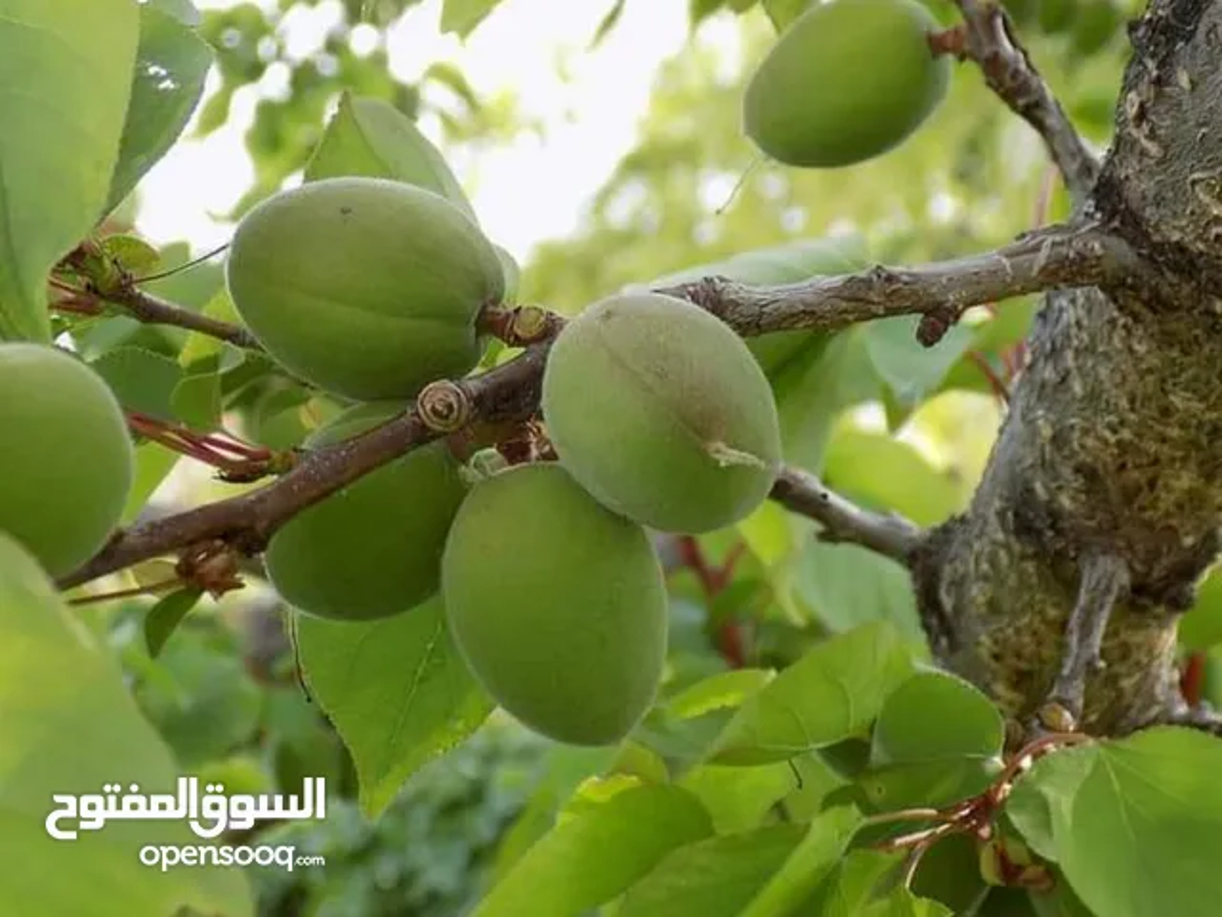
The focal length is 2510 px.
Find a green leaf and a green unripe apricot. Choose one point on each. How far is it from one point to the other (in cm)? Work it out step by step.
Green leaf: at (390, 692), depth ≈ 40.9 cm
Green unripe apricot: at (556, 604), depth ≈ 34.2 cm
Offset in the image plane ≈ 3.4 cm
Depth offset = 40.9 - 34.2 = 6.7 cm
Distance = √(offset in the image plane² + depth offset²) = √(3.4² + 6.7²) = 7.5 cm
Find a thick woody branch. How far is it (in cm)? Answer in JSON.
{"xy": [709, 295], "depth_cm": 36.1}
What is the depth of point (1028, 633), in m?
0.460
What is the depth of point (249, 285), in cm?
35.4
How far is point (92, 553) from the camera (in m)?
0.315
